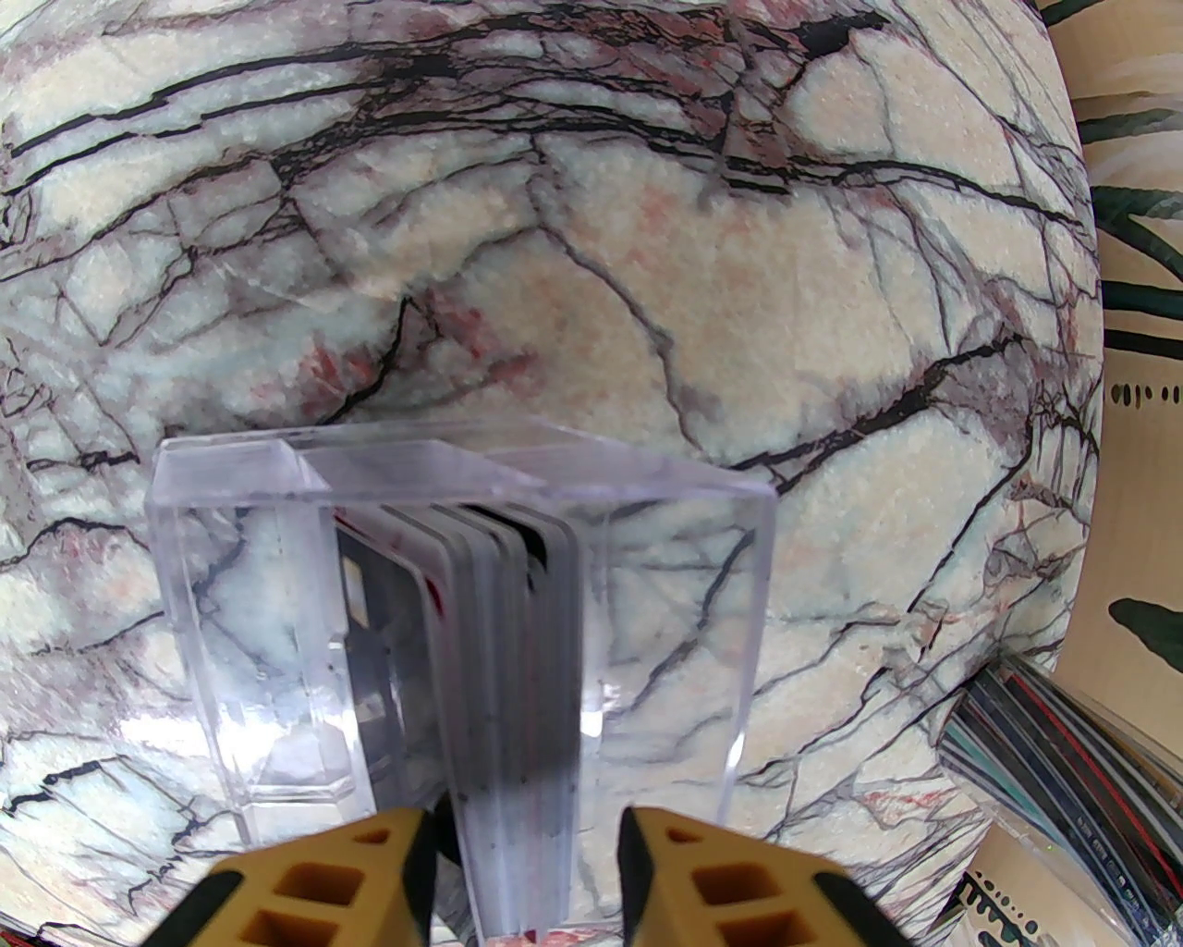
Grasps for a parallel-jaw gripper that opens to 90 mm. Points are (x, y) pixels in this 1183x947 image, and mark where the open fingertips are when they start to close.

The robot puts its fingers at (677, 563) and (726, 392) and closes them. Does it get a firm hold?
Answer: Yes

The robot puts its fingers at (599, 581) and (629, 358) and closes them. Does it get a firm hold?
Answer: No

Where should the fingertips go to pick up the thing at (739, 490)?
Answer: [[700, 524], [718, 432]]

